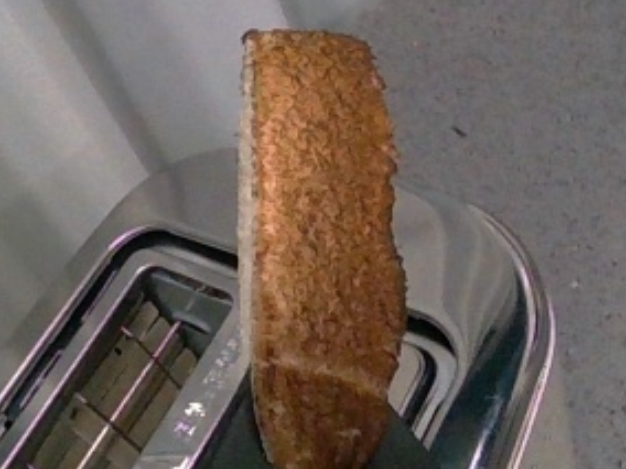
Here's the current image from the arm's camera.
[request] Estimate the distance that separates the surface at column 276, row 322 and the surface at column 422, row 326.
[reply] 16.2 centimeters.
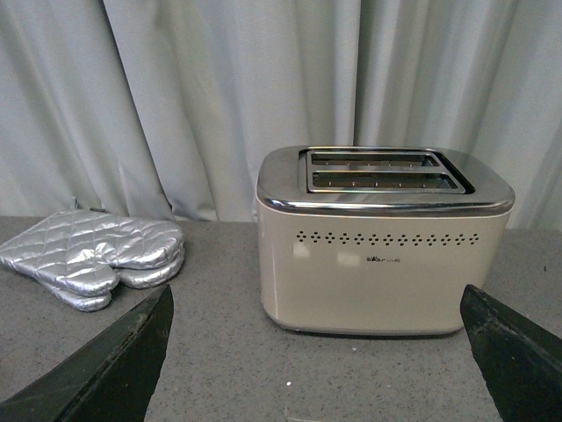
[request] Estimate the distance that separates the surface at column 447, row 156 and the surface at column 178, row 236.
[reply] 36.8 centimeters.
